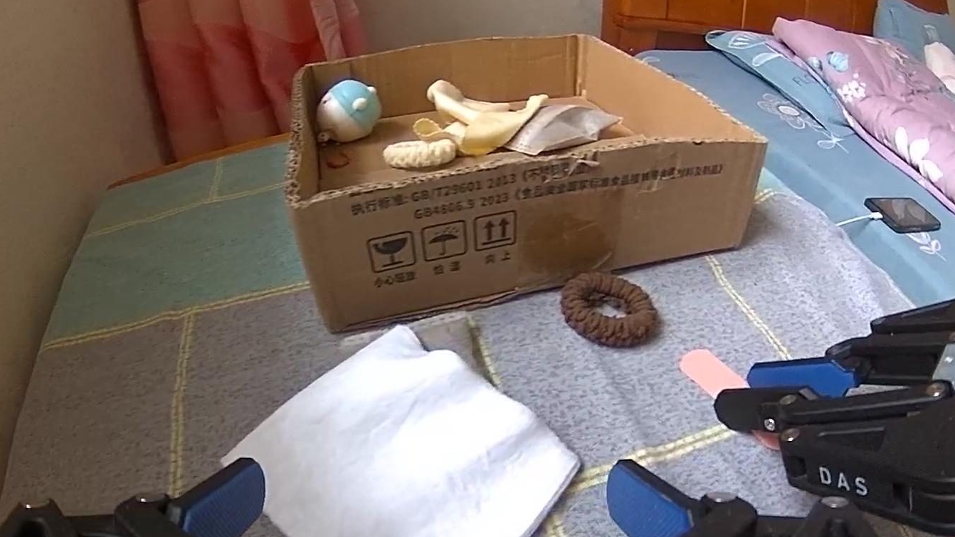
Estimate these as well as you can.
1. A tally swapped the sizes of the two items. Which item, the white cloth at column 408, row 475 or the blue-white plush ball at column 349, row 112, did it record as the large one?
the blue-white plush ball
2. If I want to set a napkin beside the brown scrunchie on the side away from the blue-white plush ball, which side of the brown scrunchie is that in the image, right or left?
right
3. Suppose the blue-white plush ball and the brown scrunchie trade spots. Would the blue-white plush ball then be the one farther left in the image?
no
